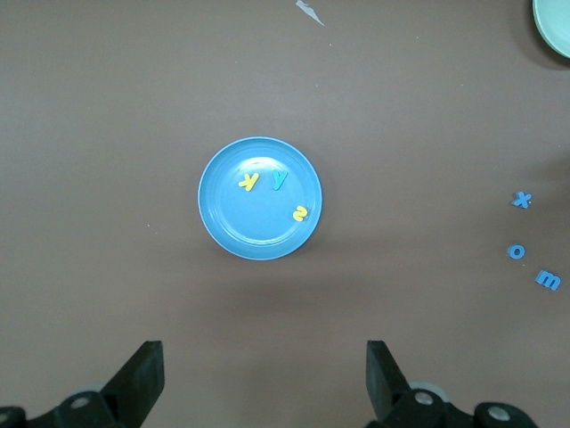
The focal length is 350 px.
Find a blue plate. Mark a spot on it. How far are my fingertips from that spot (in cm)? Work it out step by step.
Where the fingertips would meet: at (266, 348), depth ≈ 16.4 cm
Blue plate: at (260, 195), depth ≈ 56.7 cm
Ahead = object depth - fingertip depth = 56.7 - 16.4 = 40.3 cm
Right of the fingertips ≈ -3.4 cm
Down from the fingertips ≈ -9.9 cm
Total distance = √(ahead² + right² + down²) = √(40.3² + (-3.4)² + (-9.9)²) = 41.6 cm
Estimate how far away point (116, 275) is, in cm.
59.5
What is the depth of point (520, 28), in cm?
53.2
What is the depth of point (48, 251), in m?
0.589
